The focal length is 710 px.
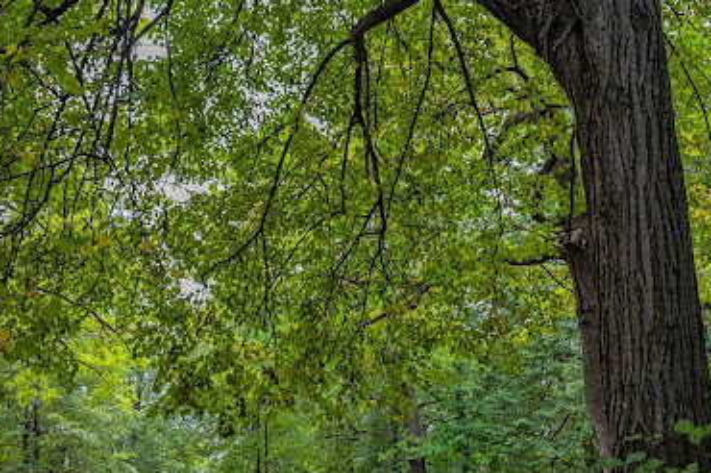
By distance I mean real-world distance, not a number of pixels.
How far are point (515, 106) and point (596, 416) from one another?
11.7ft

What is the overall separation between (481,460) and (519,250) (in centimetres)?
1946

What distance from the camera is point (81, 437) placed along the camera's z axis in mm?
16283

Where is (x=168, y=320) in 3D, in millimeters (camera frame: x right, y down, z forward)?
(-1304, 581, 4808)

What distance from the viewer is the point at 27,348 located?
326 centimetres

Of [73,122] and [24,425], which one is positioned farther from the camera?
[24,425]

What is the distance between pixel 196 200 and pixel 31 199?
1587mm

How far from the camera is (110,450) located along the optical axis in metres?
18.9

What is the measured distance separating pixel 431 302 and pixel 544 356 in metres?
19.5

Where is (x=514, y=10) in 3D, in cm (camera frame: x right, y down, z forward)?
(86, -124, 403)

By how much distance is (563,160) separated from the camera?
23.2 ft

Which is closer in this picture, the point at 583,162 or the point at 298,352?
the point at 583,162

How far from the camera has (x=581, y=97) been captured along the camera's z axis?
3.73 meters

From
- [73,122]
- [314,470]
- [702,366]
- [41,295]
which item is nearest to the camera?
[73,122]

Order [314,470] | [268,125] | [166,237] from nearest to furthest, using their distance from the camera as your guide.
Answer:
[166,237] < [268,125] < [314,470]

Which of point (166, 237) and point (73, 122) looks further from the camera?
point (166, 237)

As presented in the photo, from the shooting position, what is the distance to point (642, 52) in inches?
143

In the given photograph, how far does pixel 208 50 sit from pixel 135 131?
2034mm

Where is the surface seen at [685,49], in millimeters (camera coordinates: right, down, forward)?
(3047, -1739, 6948)

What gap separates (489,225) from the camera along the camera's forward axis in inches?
301

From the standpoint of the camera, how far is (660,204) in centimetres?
350

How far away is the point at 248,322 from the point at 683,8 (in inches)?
232

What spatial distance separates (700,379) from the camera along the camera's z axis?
3.34 meters
